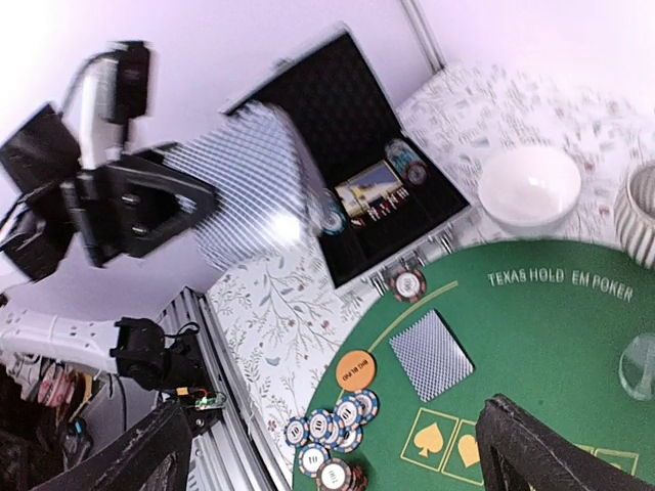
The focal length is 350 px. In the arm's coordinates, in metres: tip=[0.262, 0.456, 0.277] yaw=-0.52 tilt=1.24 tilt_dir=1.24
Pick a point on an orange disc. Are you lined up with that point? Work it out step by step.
Orange disc: pixel (355, 368)
Spot straight below the gripper: (472, 465)
Gap right in the picture ≈ -0.108 m
Gap up in the picture ≈ 0.130 m
Picture right, in the arm's axes = (cos(yaw), sin(yaw)) = (cos(-0.52), sin(-0.52)) = (0.868, -0.497)
Picture up, in the arm's axes = (-sin(yaw), cos(yaw)) = (0.497, 0.868)
Move = gap right · picture right + gap up · picture up = -0.108 · (0.868, -0.497) + 0.130 · (0.497, 0.868) = (-0.029, 0.167) m
Target = tip + move = (0.262, 0.456) + (-0.029, 0.167) = (0.233, 0.623) m
Distance to move = √((-0.029)² + 0.167²) = 0.169 m
Lined up (within 0.02 m)? 0.169 ≥ 0.02, so no
